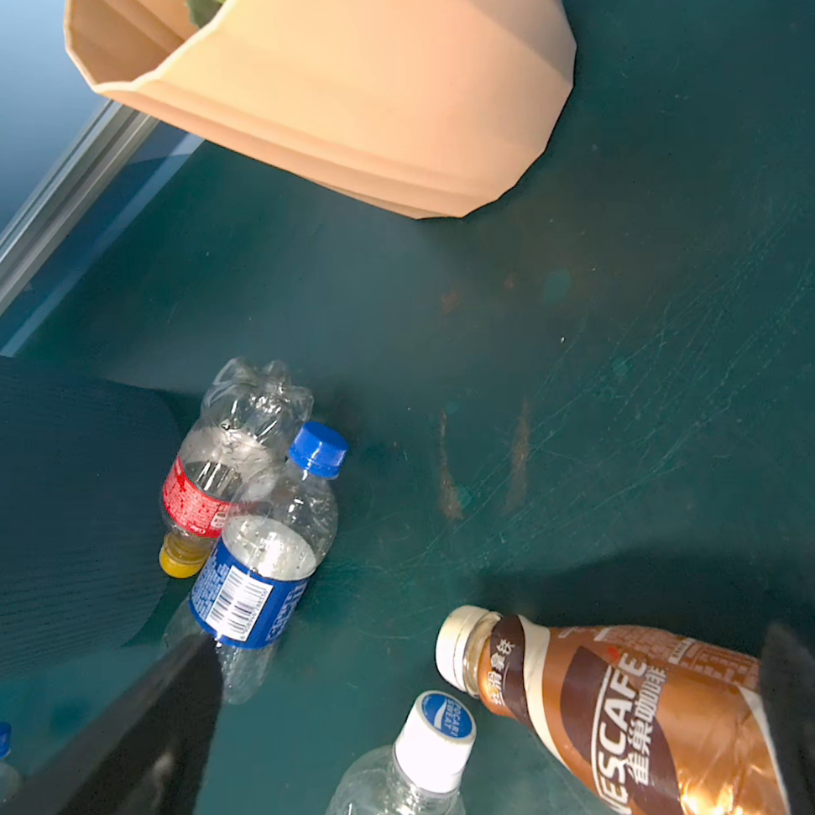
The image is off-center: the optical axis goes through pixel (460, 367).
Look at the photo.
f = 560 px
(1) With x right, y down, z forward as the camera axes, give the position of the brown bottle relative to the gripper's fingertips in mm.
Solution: [56, 64, 94]
